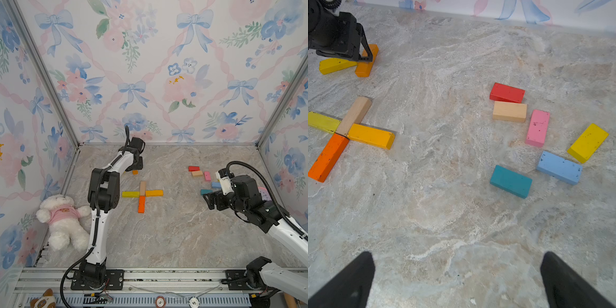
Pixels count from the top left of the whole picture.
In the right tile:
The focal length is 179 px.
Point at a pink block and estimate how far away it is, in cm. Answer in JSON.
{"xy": [537, 128], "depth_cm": 31.2}
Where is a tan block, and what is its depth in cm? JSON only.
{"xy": [355, 114], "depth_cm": 36.6}
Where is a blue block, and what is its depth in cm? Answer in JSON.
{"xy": [559, 167], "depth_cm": 28.4}
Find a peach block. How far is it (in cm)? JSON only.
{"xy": [509, 111], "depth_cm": 33.1}
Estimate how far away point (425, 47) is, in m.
0.44
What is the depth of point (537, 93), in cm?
35.5
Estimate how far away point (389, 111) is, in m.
0.38
